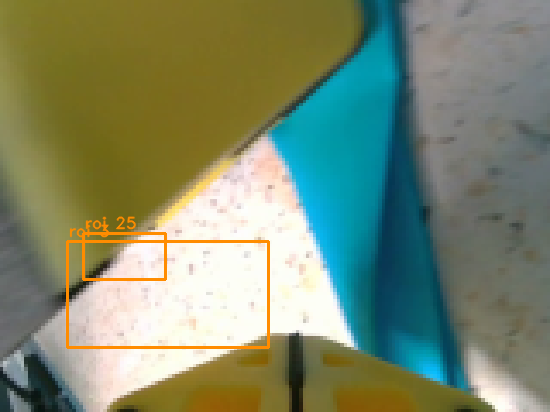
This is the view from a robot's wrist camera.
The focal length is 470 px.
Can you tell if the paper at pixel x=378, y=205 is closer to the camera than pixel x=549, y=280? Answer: no
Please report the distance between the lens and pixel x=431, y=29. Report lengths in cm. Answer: 8.2 cm.
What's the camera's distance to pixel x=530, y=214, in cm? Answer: Somewhere near 7.8 cm.
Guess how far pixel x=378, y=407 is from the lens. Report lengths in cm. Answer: It's about 7.2 cm away.
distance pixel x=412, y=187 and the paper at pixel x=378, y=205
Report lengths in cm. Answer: I'd say 1.0 cm.
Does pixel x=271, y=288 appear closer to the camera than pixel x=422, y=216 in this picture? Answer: no
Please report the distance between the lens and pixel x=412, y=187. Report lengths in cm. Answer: Maybe 9.4 cm.
